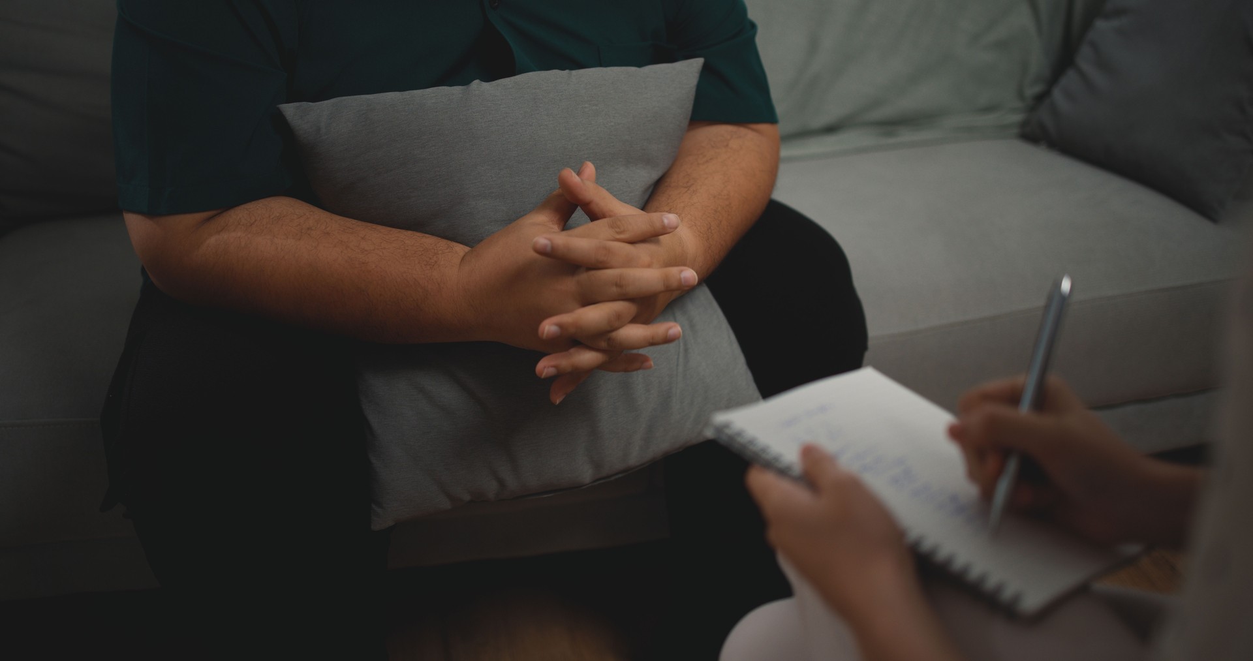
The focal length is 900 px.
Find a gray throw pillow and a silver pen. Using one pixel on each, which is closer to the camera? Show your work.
Gray throw pillow: at (472, 199), depth ≈ 78.4 cm
Silver pen: at (1033, 391), depth ≈ 45.8 cm
Comparison: 45.8 < 78.4
Answer: silver pen
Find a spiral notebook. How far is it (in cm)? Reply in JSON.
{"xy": [917, 483], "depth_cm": 48.3}
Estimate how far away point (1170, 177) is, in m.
1.17
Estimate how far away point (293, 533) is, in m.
0.74
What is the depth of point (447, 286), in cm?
75.1
